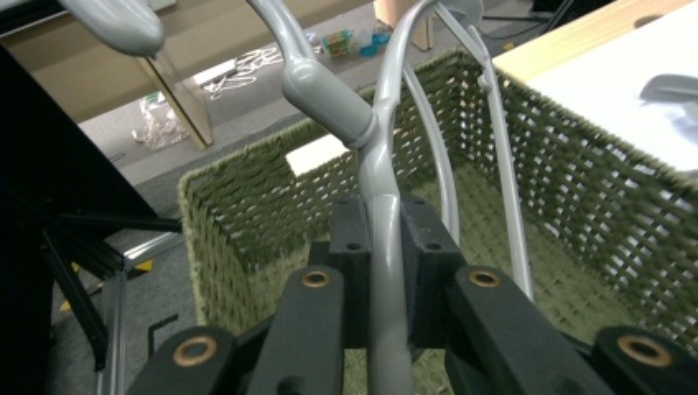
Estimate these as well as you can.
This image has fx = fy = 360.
(1) Is the camera closer to pixel x=51, y=58 than to the green basket located at x=247, y=204? (yes/no)
Solution: no
(2) Pick the nearer of pixel x=524, y=63 and pixel x=211, y=33.
Solution: pixel x=524, y=63
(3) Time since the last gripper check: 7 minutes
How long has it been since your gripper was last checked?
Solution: 7 minutes
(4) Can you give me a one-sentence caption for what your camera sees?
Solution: A black gripper holds a smooth grey plastic object above a woven container in a cluttered room.
(5) Say the depth of pixel x=279, y=106. Round it. Spell it out.
Solution: one hundred eighty-two centimetres
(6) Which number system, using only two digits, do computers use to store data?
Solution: Binary
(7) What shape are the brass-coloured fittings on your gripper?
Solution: Round, like small rings
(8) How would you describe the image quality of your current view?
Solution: The view is reasonably lit but a little soft and grainy, with the dark area at the left lacking detail.
(9) Report the depth value at pixel x=646, y=267. Round it. Spell it out.
Solution: twenty-two centimetres
